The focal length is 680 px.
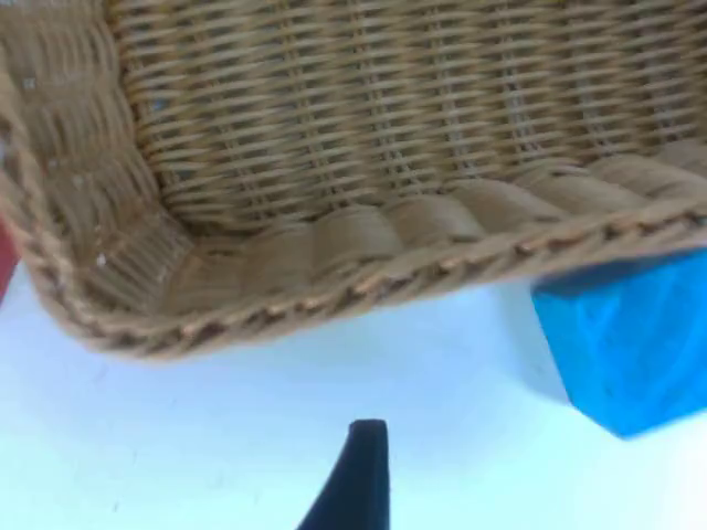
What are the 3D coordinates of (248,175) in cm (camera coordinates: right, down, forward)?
(-3.9, -3.6, 24.0)

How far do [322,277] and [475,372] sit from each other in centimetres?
9.1

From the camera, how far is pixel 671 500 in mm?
264

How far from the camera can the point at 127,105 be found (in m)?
0.24

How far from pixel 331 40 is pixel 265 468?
16.1 cm

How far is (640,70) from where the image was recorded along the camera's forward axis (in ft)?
0.79

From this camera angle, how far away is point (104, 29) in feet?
0.76

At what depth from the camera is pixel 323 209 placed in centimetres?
24.2

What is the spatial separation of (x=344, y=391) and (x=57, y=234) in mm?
118

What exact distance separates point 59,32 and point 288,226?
0.310 feet

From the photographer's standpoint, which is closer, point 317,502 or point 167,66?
point 317,502

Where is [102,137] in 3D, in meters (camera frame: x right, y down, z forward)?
(-0.085, -0.046, 0.227)

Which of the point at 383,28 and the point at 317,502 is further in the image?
the point at 383,28

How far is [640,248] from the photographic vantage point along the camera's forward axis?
0.19m

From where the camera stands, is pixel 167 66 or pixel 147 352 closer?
pixel 147 352

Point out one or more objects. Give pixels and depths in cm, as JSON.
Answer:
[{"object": "blue cube", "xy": [630, 343], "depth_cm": 21.1}, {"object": "white table", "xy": [222, 443], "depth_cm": 26.3}]

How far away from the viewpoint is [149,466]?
0.26 m

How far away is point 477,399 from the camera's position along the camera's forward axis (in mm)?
261
